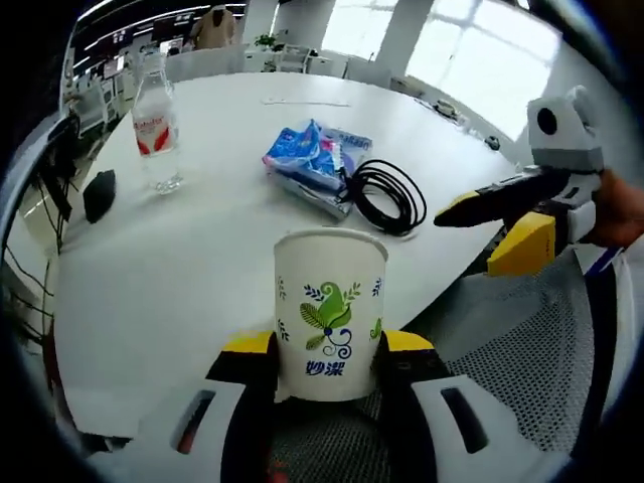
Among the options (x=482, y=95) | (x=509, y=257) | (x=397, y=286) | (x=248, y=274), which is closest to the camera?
(x=509, y=257)

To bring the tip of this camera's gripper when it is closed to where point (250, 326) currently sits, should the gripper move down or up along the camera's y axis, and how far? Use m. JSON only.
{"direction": "down", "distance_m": 0.020}

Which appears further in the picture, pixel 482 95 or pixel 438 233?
pixel 482 95

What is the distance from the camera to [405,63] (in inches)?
80.55

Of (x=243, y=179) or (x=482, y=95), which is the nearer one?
(x=243, y=179)

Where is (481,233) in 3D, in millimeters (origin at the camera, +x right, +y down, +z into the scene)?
(282, -11, 318)

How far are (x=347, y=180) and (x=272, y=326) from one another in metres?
0.196

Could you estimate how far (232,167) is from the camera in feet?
0.880

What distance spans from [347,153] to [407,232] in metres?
0.169

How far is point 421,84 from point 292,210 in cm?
299.2

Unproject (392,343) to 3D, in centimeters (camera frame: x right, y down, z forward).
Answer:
(3.1, 5.0, 9.0)

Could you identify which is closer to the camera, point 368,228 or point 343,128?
point 368,228

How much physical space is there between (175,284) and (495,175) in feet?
3.240

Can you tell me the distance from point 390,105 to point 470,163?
458mm

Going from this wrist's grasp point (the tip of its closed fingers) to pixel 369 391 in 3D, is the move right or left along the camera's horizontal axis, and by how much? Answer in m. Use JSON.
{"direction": "right", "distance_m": 0.024}

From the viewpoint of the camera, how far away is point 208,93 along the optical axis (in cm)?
48.7

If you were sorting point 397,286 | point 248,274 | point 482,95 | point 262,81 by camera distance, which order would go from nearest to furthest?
point 248,274 → point 397,286 → point 262,81 → point 482,95

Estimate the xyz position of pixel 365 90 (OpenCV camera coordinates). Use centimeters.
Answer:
(19.9, -79.0, 91.0)

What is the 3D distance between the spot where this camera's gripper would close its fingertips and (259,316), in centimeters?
6.8

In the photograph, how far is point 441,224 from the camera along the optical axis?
0.536 ft

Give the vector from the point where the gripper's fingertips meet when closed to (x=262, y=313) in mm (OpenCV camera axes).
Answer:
(-53, 11, 40)

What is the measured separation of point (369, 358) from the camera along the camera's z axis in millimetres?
90

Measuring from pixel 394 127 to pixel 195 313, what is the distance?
2.140ft

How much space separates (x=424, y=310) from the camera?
0.201 meters

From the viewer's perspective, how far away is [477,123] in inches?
67.60

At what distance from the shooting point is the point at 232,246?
0.196m

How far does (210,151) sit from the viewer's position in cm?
28.3
